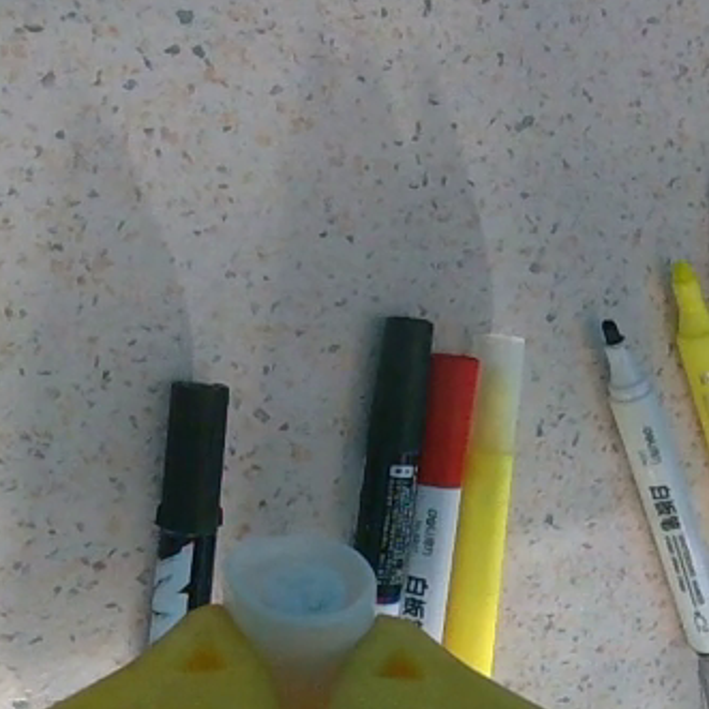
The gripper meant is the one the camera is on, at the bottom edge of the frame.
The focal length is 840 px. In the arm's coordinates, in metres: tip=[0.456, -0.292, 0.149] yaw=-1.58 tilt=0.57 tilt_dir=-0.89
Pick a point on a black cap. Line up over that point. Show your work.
Black cap: pixel (191, 489)
Spot straight below the gripper: (73, 449)
Error right in the picture ≈ 0.027 m
Error up in the picture ≈ -0.011 m
Picture right, in the arm's axes = (cos(yaw), sin(yaw)) = (cos(-1.58), sin(-1.58)) = (-0.009, -1.000)
Picture up, in the arm's axes = (-sin(yaw), cos(yaw)) = (1.000, -0.009)
Move = error right × picture right + error up × picture up = 0.027 × (-0.009, -1.000) + (-0.011) × (1.000, -0.009) = (-0.011, -0.027) m
Target = tip + move = (0.456, -0.292) + (-0.011, -0.027) = (0.445, -0.319) m
Length of the move = √((-0.011)² + (-0.027)²) = 0.029 m
Already lined up (within 0.02 m)? 0.029 ≥ 0.02, so no
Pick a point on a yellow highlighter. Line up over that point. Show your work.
Yellow highlighter: pixel (701, 339)
Spot straight below the gripper: (73, 449)
Error right in the picture ≈ 0.208 m
Error up in the picture ≈ 0.021 m
Picture right, in the arm's axes = (cos(yaw), sin(yaw)) = (cos(-1.58), sin(-1.58)) = (-0.009, -1.000)
Picture up, in the arm's axes = (-sin(yaw), cos(yaw)) = (1.000, -0.009)
Move = error right × picture right + error up × picture up = 0.208 × (-0.009, -1.000) + 0.021 × (1.000, -0.009) = (0.019, -0.208) m
Target = tip + move = (0.456, -0.292) + (0.019, -0.208) = (0.475, -0.500) m
Length of the move = √(0.019² + (-0.208)²) = 0.209 m
Already lined up (within 0.02 m)? 0.209 ≥ 0.02, so no
